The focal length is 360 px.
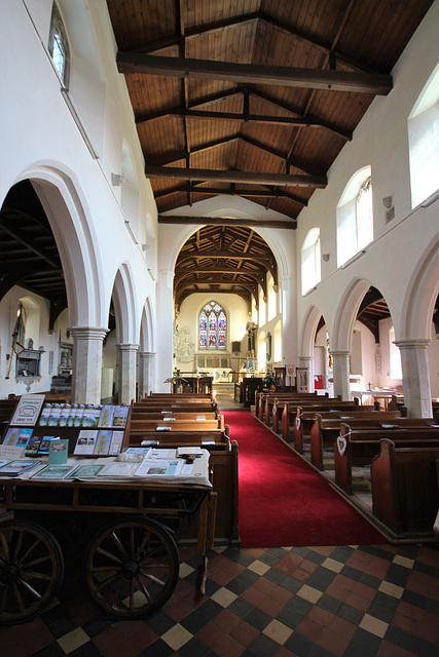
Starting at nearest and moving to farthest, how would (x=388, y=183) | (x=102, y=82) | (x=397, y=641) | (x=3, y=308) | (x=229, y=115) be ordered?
(x=397, y=641) → (x=102, y=82) → (x=388, y=183) → (x=229, y=115) → (x=3, y=308)

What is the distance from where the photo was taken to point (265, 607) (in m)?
2.26

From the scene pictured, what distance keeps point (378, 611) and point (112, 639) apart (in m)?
1.57

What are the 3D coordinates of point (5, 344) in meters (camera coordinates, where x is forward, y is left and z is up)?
(9.66, 5.67, -0.42)

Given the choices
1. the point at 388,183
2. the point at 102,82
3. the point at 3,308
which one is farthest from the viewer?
the point at 3,308

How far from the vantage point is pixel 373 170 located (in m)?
7.36

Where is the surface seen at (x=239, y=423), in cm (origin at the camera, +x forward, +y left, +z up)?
(934, -50, -244)

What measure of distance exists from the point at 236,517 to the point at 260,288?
1782 centimetres

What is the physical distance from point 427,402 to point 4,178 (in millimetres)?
6585

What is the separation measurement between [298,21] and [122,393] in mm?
7902

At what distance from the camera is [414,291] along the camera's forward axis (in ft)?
20.1

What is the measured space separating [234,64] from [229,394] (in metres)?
14.4

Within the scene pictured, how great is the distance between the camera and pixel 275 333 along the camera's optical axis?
52.1 feet

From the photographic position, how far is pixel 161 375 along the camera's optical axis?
41.1 feet

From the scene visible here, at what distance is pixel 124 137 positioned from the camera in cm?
677

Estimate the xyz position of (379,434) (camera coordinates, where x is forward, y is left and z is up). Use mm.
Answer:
(4191, -1844, -1223)

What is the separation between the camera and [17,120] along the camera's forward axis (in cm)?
286

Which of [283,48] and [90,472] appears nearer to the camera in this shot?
[90,472]

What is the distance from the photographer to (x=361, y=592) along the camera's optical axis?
2.40m

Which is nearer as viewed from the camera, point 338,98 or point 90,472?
point 90,472

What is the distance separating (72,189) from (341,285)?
6734mm

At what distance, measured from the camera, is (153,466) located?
2373 mm

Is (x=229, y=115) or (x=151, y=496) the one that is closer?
(x=151, y=496)
